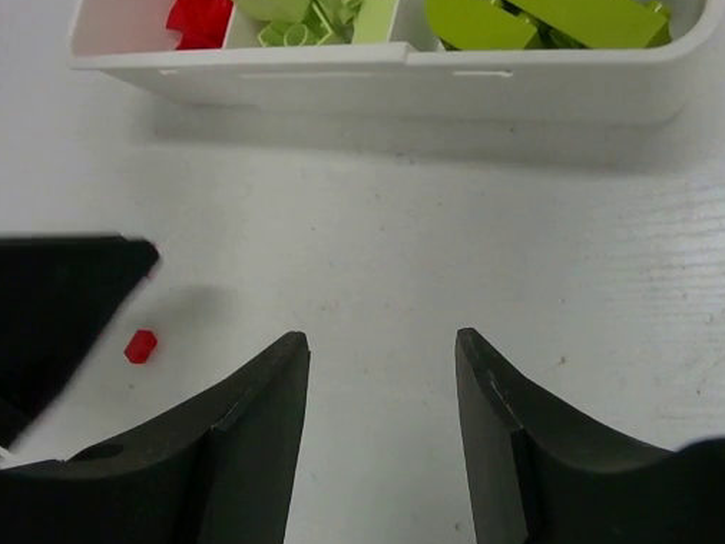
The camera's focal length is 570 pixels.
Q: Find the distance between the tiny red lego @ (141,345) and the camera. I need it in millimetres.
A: roughly 306 millimetres
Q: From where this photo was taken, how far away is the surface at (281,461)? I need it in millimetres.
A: roughly 119 millimetres
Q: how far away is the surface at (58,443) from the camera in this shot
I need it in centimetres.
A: roughly 34 centimetres
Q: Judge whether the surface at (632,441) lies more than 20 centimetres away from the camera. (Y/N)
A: N
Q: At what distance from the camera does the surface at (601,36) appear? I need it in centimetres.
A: roughly 18 centimetres
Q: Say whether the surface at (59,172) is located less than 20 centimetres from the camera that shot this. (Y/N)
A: N
